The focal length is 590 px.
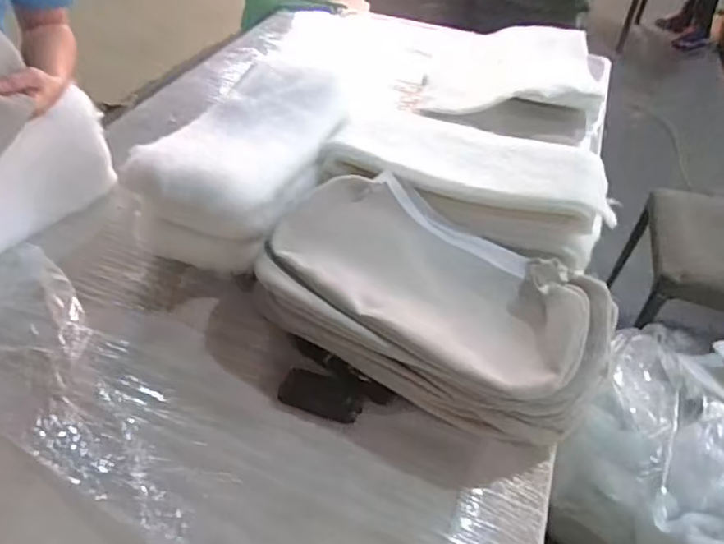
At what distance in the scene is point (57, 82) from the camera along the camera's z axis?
898 mm

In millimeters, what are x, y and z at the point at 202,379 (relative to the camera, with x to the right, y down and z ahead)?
(-212, 142, 783)

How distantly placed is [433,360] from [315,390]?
168 mm

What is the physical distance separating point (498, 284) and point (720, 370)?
32.91 inches

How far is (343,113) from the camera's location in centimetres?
107.6

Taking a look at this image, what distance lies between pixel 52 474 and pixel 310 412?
30.1 cm

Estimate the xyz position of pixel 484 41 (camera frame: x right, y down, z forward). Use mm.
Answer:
(338, -634, 1629)

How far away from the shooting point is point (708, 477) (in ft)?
3.729

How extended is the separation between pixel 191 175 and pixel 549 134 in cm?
83.0

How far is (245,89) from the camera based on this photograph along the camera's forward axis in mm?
1059

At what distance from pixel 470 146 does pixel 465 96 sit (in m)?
0.394

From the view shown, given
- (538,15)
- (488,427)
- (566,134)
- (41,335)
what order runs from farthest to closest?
(538,15), (566,134), (41,335), (488,427)

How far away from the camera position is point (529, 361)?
71.7 centimetres

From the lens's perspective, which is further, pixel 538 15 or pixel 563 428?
pixel 538 15

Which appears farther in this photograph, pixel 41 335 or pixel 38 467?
pixel 41 335

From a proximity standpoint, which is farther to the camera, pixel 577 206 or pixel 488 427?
pixel 577 206

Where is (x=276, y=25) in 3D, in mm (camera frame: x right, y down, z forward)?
(-249, -715, 1718)

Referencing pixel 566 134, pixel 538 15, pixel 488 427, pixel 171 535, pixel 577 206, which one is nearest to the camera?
pixel 171 535

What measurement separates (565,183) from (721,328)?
4.431 ft

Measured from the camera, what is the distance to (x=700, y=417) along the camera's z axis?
4.014ft

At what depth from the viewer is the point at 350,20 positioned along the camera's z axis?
174.3 centimetres

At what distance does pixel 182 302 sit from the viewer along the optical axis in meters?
0.906

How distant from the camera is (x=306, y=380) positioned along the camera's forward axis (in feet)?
2.586
